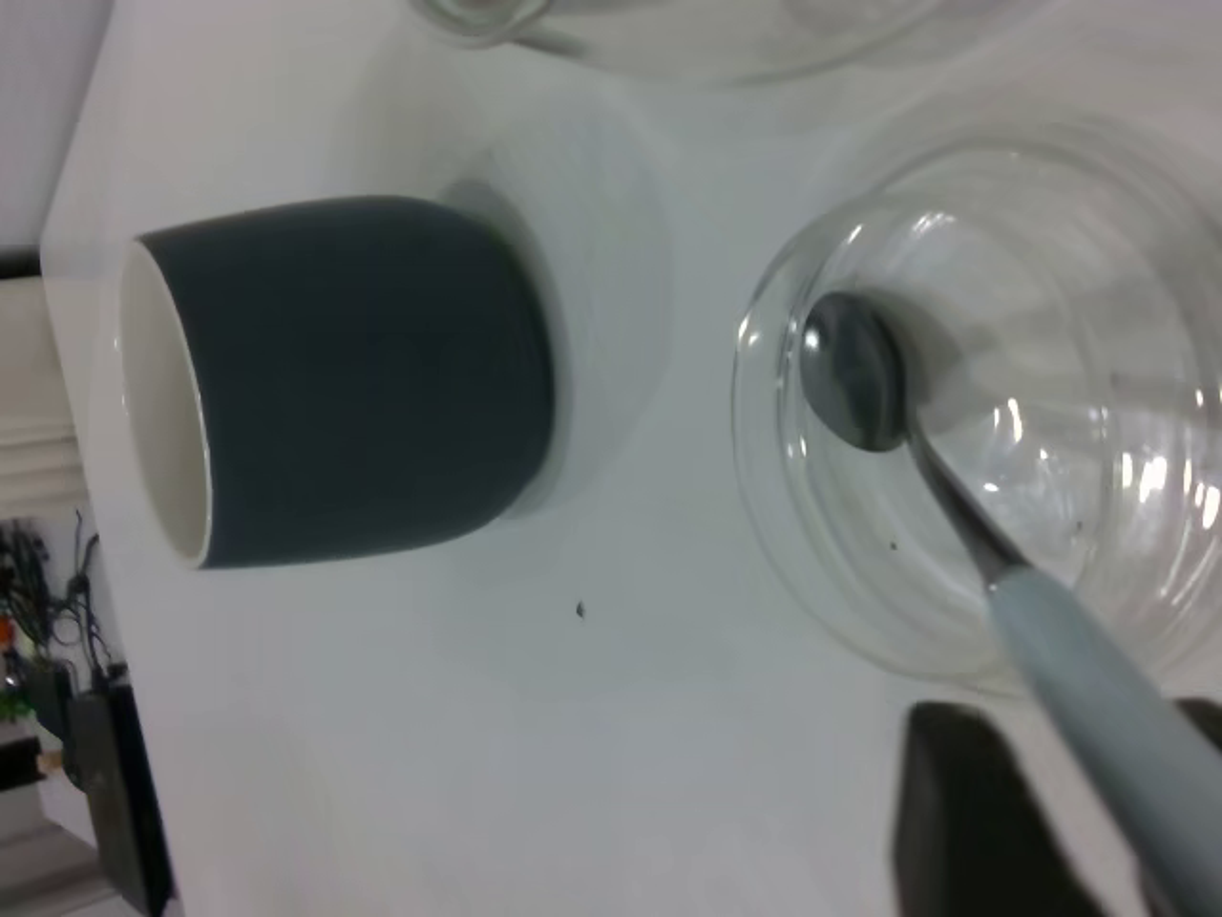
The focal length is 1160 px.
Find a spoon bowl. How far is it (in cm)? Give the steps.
Pixel: (854, 373)
Edge pixels: (846, 292), (855, 445)
Size in the image = √((855 − 846)² + (445 − 292)²) = 153 px
True size ≈ 2.6 cm
Depth = focal length × true size / size in the image = 1160 × 2.6 / 153 = 19.7 cm
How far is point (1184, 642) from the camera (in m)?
0.17
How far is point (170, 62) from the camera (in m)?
0.51
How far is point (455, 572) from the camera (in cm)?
36.5
